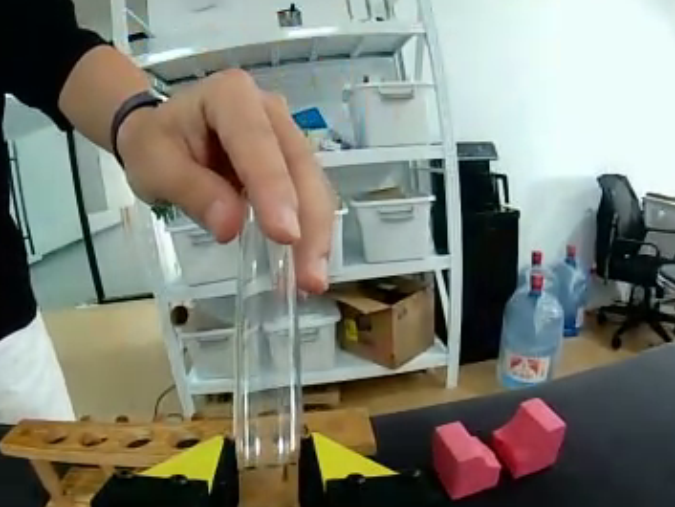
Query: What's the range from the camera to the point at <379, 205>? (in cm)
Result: 140.7
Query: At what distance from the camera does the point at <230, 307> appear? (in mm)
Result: 1711
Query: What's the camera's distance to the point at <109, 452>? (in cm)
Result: 18.1
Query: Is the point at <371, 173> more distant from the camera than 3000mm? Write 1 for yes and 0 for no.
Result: 0
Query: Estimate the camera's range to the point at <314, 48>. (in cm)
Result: 153.3
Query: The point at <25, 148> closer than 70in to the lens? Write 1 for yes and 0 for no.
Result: 0
